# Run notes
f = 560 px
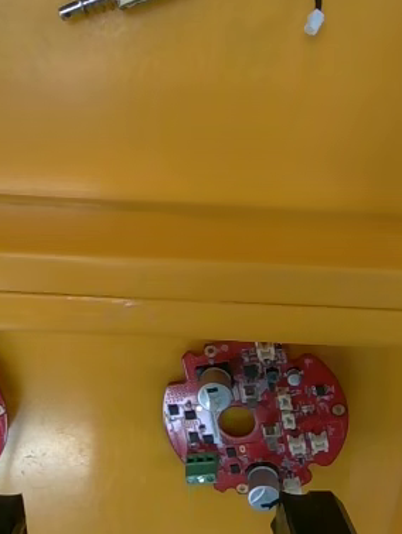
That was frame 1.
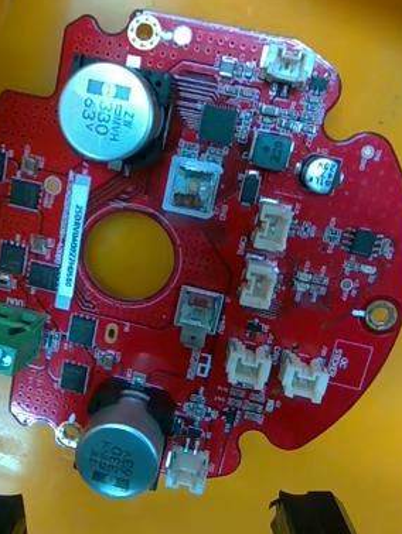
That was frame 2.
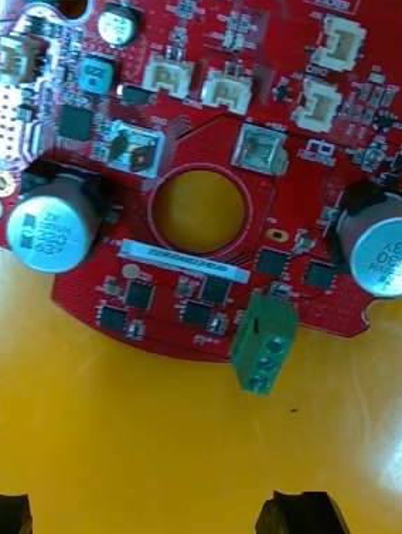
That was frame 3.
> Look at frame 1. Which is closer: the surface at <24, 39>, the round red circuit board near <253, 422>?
the surface at <24, 39>
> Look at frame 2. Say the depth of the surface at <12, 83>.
105 millimeters
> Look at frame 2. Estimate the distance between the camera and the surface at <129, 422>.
104 millimeters
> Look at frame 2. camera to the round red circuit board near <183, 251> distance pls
110 millimeters
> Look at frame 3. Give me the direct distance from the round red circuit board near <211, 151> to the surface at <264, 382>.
49 millimeters
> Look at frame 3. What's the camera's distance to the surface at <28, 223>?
100 millimeters
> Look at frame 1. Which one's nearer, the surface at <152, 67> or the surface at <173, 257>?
the surface at <173, 257>
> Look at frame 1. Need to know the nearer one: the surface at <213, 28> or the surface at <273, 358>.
the surface at <213, 28>
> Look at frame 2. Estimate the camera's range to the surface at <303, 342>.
113 millimeters
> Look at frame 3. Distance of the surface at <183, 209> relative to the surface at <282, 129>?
27 millimeters
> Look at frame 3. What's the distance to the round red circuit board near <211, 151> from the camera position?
110 millimeters
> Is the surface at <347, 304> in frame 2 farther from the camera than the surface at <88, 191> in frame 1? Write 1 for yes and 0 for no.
0
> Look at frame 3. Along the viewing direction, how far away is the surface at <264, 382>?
118 millimeters
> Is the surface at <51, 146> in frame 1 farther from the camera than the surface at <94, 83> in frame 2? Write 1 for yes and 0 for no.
1
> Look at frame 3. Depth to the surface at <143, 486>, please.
145 millimeters
